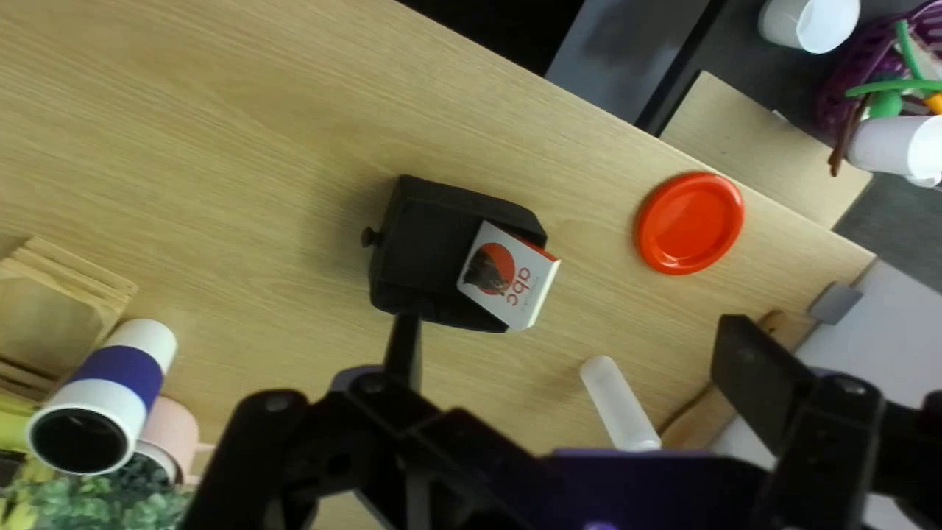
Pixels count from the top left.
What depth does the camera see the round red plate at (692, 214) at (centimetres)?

Roughly 66.9 centimetres.

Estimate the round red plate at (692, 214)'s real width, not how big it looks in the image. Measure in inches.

Roughly 5.3 inches.

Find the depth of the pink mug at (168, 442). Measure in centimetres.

Roughly 65.8 centimetres.

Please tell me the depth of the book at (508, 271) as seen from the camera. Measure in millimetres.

Roughly 601 millimetres.

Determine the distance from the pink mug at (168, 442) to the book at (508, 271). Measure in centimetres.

Roughly 46.5 centimetres.

